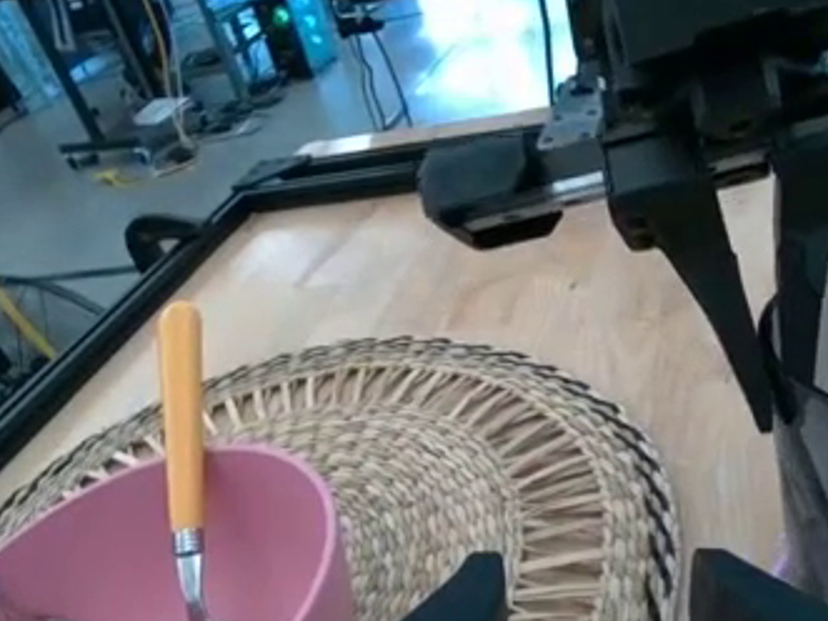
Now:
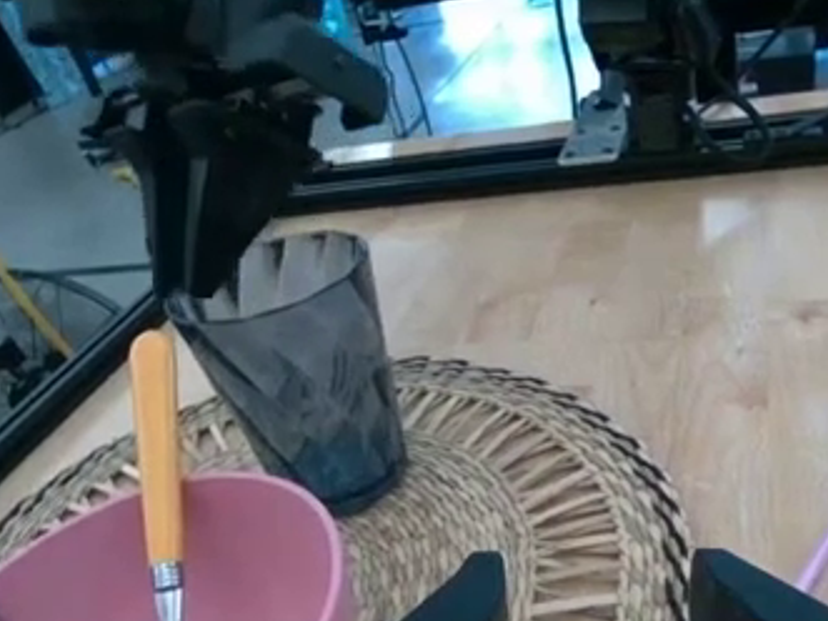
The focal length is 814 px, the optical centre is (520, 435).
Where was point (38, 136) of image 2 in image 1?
[18, 141]
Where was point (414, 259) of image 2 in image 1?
[394, 249]
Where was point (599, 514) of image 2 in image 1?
[581, 476]
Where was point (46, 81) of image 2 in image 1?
[24, 85]
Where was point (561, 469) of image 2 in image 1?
[544, 436]
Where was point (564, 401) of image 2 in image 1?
[544, 373]
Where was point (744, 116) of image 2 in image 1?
hidden
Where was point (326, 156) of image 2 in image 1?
[305, 150]
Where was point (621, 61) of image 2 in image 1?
[597, 51]
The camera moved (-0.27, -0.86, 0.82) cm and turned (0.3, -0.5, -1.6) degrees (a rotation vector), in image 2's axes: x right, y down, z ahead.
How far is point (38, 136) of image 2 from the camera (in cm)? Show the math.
In image 1: (18, 141)
Lens distortion: small
Without the rotation = (18, 141) rotated by (-0.3, 0.5, 1.6) degrees = (37, 134)
Parallax in y = 134 - 136 = -2 px, too small to triangulate
Depth: about 497.0 cm
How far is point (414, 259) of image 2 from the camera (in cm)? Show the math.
In image 1: (394, 249)
Lens distortion: small
Without the rotation = (394, 249) rotated by (-0.3, 0.5, 1.6) degrees = (407, 250)
Parallax in y = 250 - 259 = -9 px, too small to triangulate
Depth: about 62.3 cm
